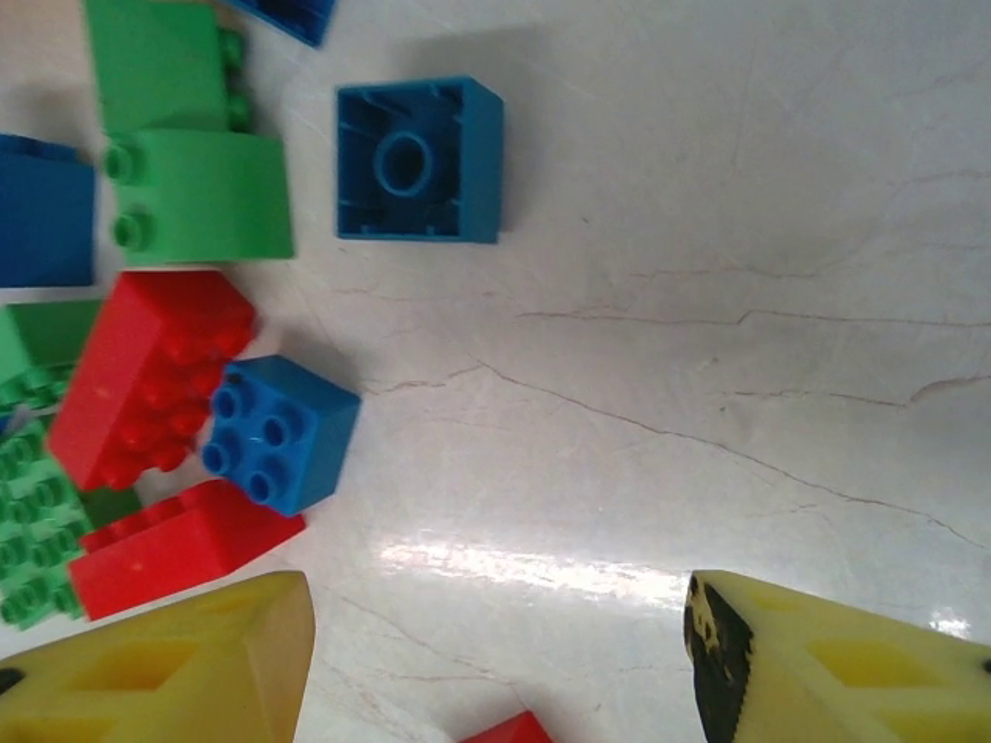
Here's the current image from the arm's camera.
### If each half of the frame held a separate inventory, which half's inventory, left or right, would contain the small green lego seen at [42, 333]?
Left

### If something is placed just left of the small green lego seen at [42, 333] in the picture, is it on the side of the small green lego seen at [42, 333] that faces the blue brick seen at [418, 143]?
No

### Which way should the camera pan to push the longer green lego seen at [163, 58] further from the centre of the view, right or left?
Right

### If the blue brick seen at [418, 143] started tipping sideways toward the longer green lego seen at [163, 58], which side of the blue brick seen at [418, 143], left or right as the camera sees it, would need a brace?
Left

